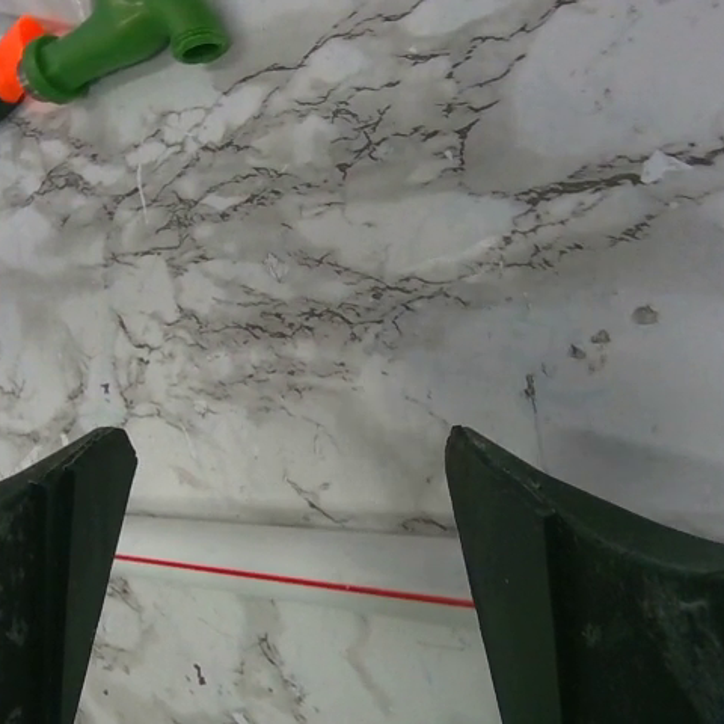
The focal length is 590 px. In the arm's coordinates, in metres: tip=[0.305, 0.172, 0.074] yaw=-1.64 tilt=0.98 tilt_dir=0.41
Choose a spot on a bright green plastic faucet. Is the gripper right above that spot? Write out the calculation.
Bright green plastic faucet: pixel (127, 30)
Going straight down, the gripper lands at: (390, 417)
Offset right in the picture: about -0.095 m
Offset up in the picture: about 0.145 m
Picture right, in the arm's axes = (cos(yaw), sin(yaw)) = (cos(-1.64), sin(-1.64)) = (-0.069, -0.998)
Picture up, in the arm's axes = (-sin(yaw), cos(yaw)) = (0.998, -0.069)
Move = offset right * picture right + offset up * picture up = -0.095 * (-0.069, -0.998) + 0.145 * (0.998, -0.069) = (0.151, 0.085) m
Goal = tip + move = (0.305, 0.172) + (0.151, 0.085) = (0.456, 0.257) m
Distance to move = sqrt(0.151^2 + 0.085^2) = 0.173 m
Lined up (within 0.02 m)? 0.173 >= 0.02, so no
